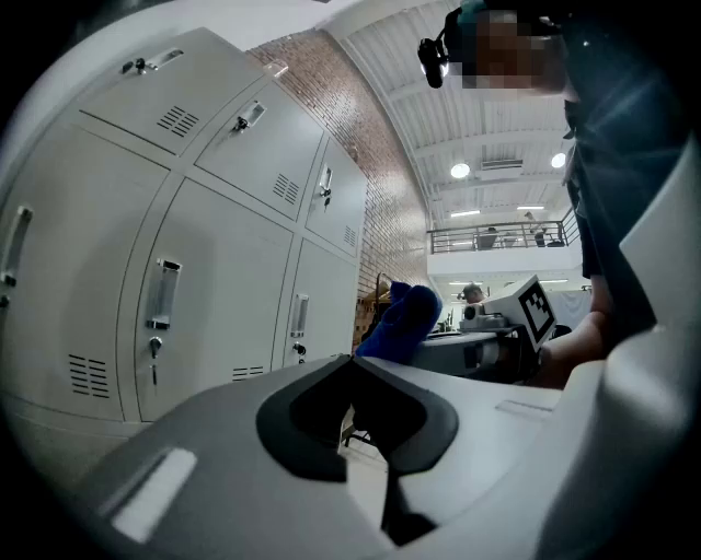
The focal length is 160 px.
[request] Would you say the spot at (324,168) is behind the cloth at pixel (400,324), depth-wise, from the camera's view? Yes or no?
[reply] yes
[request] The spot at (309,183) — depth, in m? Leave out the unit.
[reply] 0.437
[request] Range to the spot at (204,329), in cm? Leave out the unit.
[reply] 22.0
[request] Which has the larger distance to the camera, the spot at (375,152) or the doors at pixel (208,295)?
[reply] spot at (375,152)
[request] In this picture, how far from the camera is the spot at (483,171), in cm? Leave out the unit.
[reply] 372.4
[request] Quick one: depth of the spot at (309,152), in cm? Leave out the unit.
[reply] 43.3
